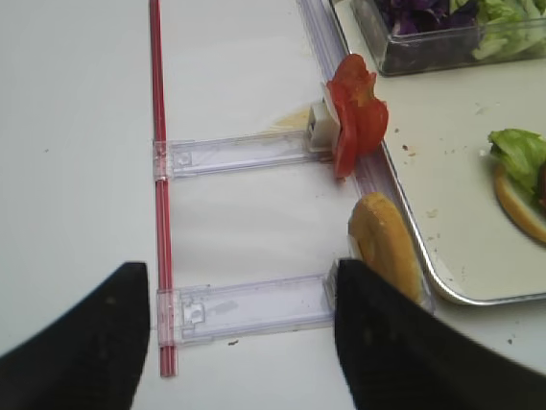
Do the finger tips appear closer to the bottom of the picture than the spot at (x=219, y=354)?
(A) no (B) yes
A
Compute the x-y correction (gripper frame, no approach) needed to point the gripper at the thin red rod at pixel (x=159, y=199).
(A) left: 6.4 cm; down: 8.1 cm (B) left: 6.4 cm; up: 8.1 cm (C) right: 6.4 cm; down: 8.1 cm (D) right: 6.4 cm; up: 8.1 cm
A
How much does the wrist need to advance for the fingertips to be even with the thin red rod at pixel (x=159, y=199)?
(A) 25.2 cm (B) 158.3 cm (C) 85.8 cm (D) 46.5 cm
A
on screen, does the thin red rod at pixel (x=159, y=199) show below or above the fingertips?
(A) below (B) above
B
